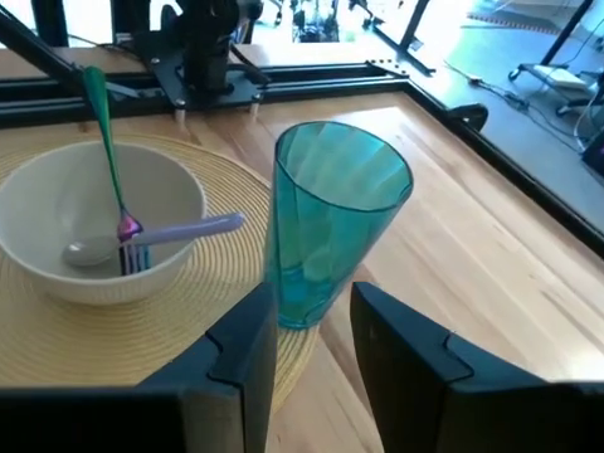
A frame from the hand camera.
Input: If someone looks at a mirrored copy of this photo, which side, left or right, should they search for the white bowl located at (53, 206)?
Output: right
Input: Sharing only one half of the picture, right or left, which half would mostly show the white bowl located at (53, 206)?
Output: left
